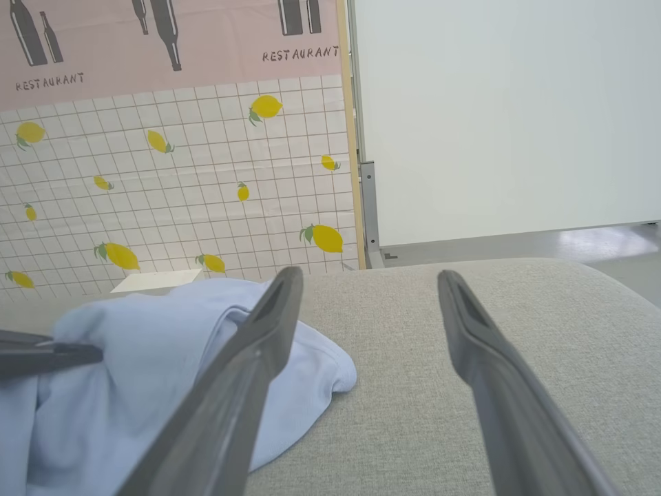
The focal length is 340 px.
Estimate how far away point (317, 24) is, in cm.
75.3
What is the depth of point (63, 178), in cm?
86.3
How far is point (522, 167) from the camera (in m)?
1.077
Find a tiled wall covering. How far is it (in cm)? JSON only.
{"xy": [111, 191], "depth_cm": 88.4}
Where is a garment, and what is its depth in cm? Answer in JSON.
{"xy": [49, 436], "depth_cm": 19.8}
